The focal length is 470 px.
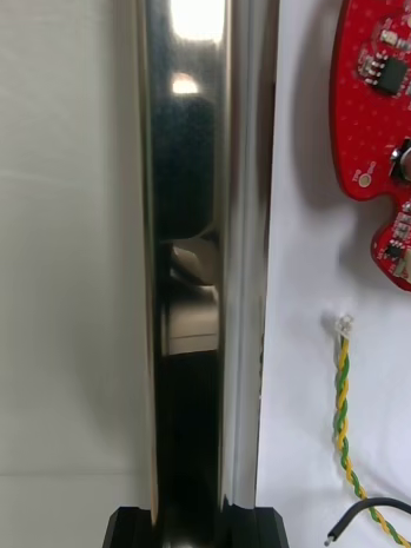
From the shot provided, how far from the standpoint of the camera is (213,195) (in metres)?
0.063

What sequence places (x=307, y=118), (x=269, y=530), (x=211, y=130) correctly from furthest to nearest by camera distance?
(x=307, y=118) > (x=269, y=530) > (x=211, y=130)

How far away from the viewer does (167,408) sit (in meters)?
0.071

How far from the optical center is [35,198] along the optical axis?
0.094 meters

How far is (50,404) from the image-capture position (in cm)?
10.8

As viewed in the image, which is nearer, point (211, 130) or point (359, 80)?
point (211, 130)

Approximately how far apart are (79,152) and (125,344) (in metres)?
0.043

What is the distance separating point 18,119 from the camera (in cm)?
9.0

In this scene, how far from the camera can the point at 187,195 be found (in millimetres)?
63

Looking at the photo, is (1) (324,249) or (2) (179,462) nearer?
(2) (179,462)

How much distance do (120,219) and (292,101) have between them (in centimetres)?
4.4

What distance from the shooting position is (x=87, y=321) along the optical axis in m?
0.103

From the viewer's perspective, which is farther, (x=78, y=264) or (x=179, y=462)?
(x=78, y=264)

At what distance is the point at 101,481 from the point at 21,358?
0.039m

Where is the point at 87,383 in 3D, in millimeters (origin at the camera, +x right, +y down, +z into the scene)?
(-28, 26, 107)

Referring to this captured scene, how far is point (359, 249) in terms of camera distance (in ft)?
0.365

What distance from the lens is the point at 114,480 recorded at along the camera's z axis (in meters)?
0.116

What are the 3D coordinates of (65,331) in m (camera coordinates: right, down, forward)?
(-0.031, 0.013, 0.103)

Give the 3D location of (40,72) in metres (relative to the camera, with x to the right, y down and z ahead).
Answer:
(-0.031, -0.038, 0.088)

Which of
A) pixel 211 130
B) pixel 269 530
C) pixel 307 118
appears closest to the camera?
pixel 211 130
